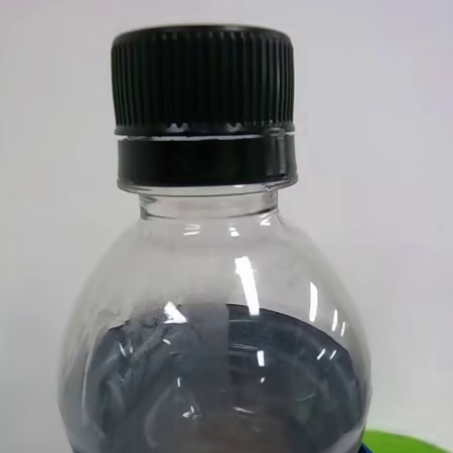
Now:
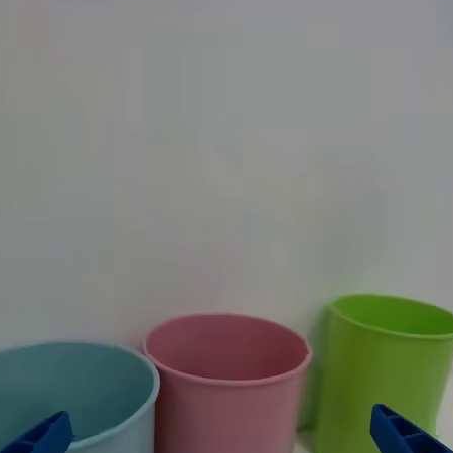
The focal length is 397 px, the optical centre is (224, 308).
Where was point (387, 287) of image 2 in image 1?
[388, 417]
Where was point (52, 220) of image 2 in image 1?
out of view
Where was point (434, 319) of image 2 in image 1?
out of view
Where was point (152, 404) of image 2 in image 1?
out of view
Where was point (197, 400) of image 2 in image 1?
out of view
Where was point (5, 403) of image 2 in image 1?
out of view
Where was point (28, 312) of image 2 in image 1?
out of view
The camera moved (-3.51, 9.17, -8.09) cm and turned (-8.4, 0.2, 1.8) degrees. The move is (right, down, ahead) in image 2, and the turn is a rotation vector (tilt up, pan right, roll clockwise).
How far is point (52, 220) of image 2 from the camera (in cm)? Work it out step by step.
Match in image 1: out of view, so can't triangulate
Depth ≈ 35.4 cm
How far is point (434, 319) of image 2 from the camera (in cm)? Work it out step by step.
Match in image 1: out of view, so can't triangulate
Depth ≈ 53.3 cm
